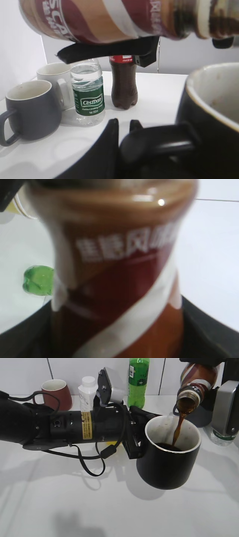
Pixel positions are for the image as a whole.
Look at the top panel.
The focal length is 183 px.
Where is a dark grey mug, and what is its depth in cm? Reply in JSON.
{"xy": [32, 109], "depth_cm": 30.9}
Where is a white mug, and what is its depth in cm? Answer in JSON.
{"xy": [56, 80], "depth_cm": 38.6}
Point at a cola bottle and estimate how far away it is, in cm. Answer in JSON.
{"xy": [123, 81], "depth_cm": 39.4}
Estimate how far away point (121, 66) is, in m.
0.376
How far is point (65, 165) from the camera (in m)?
0.282
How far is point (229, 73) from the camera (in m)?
0.116
